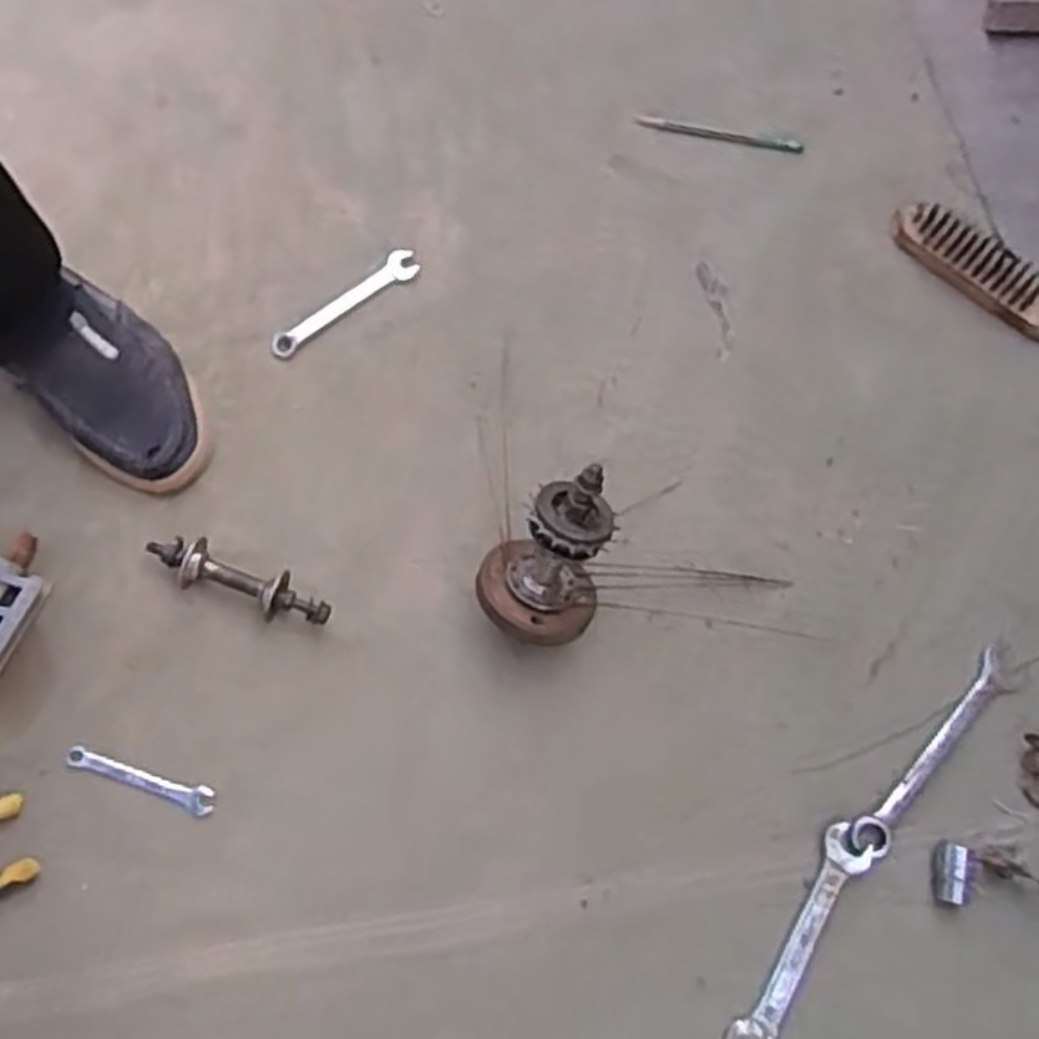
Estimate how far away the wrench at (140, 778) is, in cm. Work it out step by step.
Edges: (69, 749), (215, 806)
True size across the line of sight ≈ 11.0 cm
Size in pixels = √((215 - 69)² + (806 - 749)²) = 157 px
Focal length ≈ 980 px
Distance = focal length × true size / size in pixels = 980 × 11.0 / 157 = 68.7 cm
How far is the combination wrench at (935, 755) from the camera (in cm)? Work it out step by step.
Edges: (1001, 650), (857, 842)
True size across the line of sight ≈ 17.5 cm
Size in pixels = √((1001 - 857)² + (842 - 650)²) = 240 px
Distance = focal length × true size / size in pixels = 980 × 17.5 / 240 = 71.5 cm
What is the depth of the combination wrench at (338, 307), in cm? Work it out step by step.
Edges: (270, 350), (416, 257)
True size across the line of sight ≈ 14.4 cm
Size in pixels = √((416 - 270)² + (350 - 257)²) = 173 px
Distance = focal length × true size / size in pixels = 980 × 14.4 / 173 = 81.6 cm
